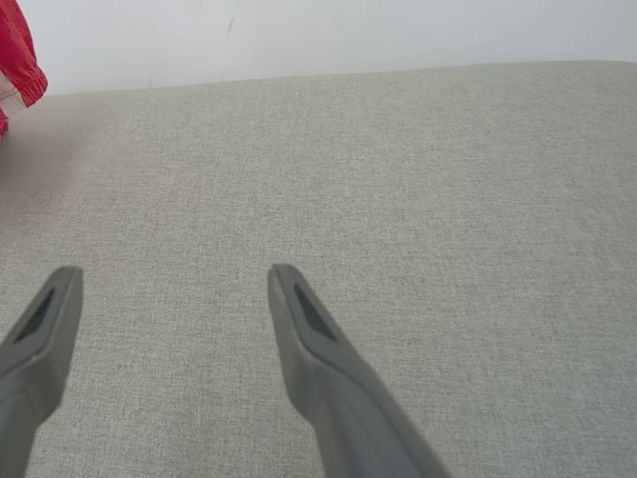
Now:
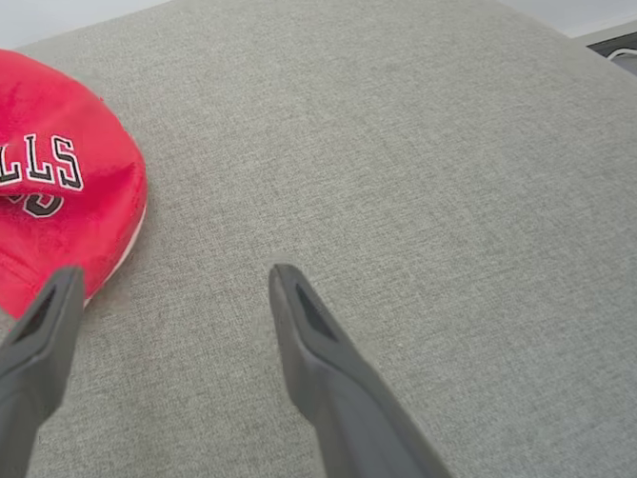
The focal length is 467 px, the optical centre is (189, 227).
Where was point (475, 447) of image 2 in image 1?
out of view
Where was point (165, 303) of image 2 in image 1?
[430, 403]
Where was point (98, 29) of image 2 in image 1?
[363, 86]
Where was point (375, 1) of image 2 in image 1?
out of view
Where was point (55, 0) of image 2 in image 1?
[308, 33]
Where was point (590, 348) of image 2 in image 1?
out of view
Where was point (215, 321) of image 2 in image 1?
[478, 439]
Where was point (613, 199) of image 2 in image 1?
out of view
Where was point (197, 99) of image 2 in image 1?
[475, 202]
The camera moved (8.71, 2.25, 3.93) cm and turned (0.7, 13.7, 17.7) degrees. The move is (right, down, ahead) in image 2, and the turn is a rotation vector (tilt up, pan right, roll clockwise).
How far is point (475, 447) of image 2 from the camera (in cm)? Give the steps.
Same point in image 1: out of view, so can't triangulate
Depth by eye ≈ 14.9 cm
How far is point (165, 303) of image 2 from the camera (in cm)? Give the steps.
Same point in image 1: (430, 403)
Lens distortion: small
Without the rotation = (430, 403) rotated by (-0.7, -13.7, -17.7) degrees = (342, 334)
Parallax in x = 342 - 165 = 177 px
Pixels from centre = 342 - 189 = 153 px
Depth = (focal length · move right - pixels from centre · move ahead) / parallax = (467 · 8.71 - 153 · 3.93) / 177 = (4067.57 - 601.29) / 177 = 3466.28 / 177 = 19.6 cm
